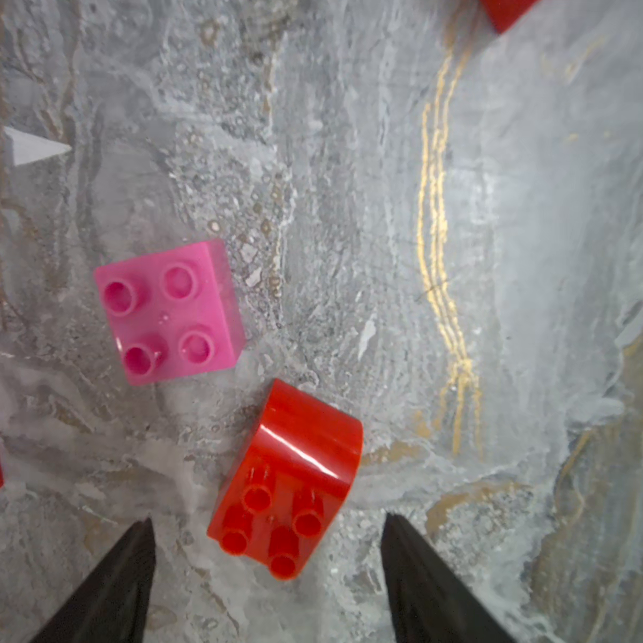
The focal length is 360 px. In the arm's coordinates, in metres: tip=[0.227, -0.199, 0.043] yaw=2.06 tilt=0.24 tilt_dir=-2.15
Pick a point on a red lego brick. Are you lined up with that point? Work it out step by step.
Red lego brick: pixel (290, 480)
Where the gripper would land: (272, 511)
Gap right in the image ≈ 0.005 m
Gap up in the image ≈ 0.010 m
Image right, in the arm's axes = (cos(yaw), sin(yaw)) = (cos(2.06), sin(2.06)) = (-0.470, 0.883)
Image up, in the arm's axes = (-sin(yaw), cos(yaw)) = (-0.883, -0.470)
Move = gap right * image right + gap up * image up = 0.005 * (-0.470, 0.883) + 0.010 * (-0.883, -0.470) = (-0.011, 0.000) m
New position = tip + move = (0.227, -0.199) + (-0.011, 0.000) = (0.216, -0.199) m
Distance to move = sqrt((-0.011)^2 + 0.000^2) = 0.011 m
Lined up (within 0.02 m)? 0.011 < 0.02, so yes
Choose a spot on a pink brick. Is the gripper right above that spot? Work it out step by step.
Pink brick: pixel (169, 302)
Where the gripper would land: (272, 511)
Gap right in the image ≈ -0.027 m
Gap up in the image ≈ 0.056 m
Image right, in the arm's axes = (cos(yaw), sin(yaw)) = (cos(2.06), sin(2.06)) = (-0.470, 0.883)
Image up, in the arm's axes = (-sin(yaw), cos(yaw)) = (-0.883, -0.470)
Move = gap right * image right + gap up * image up = -0.027 * (-0.470, 0.883) + 0.056 * (-0.883, -0.470) = (-0.037, -0.050) m
New position = tip + move = (0.227, -0.199) + (-0.037, -0.050) = (0.190, -0.249) m
Distance to move = sqrt((-0.037)^2 + (-0.050)^2) = 0.062 m
Lined up (within 0.02 m)? 0.062 >= 0.02, so no
